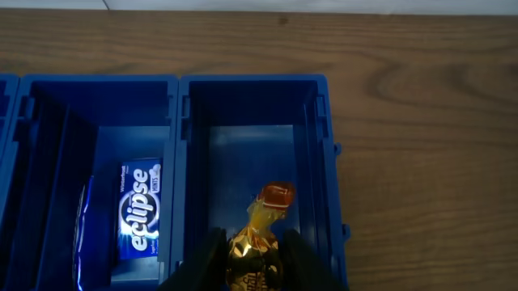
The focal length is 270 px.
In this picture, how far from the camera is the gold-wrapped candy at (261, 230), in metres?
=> ~0.083m
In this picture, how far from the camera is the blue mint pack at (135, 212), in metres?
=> ~0.200m
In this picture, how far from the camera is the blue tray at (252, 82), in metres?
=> ~0.180m
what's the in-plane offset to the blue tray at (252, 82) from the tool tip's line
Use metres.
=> left: 0.006m / up: 0.028m
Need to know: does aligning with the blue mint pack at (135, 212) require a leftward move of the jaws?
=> yes
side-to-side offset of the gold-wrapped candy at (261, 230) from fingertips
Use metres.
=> right: 0.001m
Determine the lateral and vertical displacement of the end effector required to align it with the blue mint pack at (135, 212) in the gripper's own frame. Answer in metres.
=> left: 0.094m / down: 0.064m
